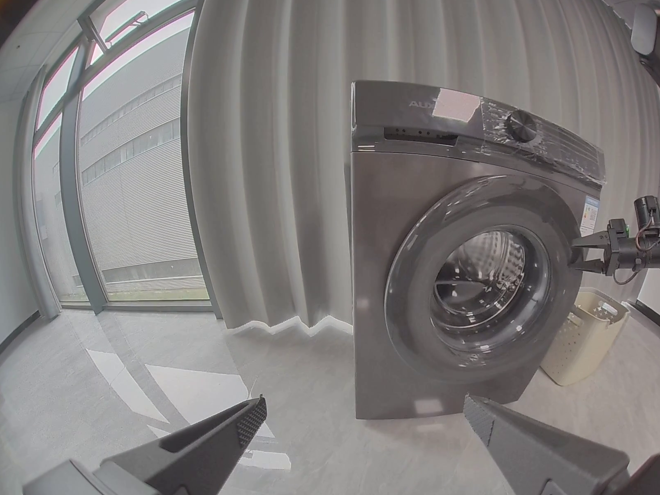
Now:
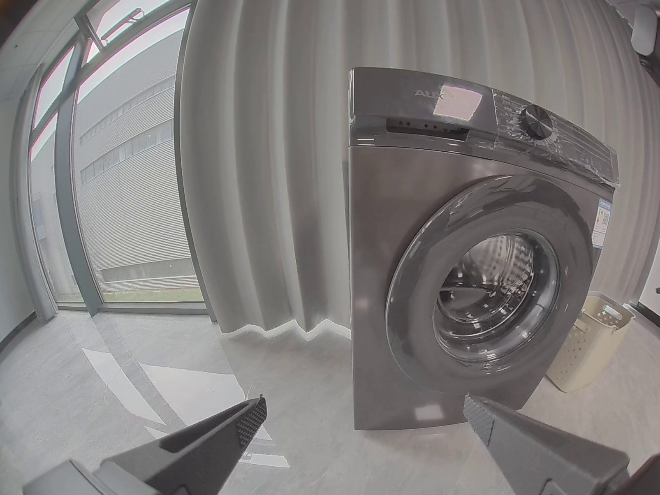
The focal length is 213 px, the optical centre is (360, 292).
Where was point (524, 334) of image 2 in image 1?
[518, 327]
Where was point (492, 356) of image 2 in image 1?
[487, 348]
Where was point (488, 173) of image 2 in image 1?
[477, 174]
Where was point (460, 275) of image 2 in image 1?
[457, 270]
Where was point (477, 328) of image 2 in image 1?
[472, 321]
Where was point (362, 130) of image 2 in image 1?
[362, 138]
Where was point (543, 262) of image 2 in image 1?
[535, 257]
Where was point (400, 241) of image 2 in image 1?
[397, 236]
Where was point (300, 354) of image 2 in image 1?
[303, 348]
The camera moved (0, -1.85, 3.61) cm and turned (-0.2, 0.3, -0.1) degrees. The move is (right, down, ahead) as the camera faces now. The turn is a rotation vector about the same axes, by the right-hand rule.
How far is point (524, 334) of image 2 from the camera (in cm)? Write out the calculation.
In image 1: (518, 327)
Lens distortion: too large to triangulate
Estimated depth ~ 42.5 cm
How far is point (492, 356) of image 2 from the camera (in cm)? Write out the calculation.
In image 1: (487, 348)
Lens distortion: too large to triangulate
Estimated depth ~ 44.7 cm
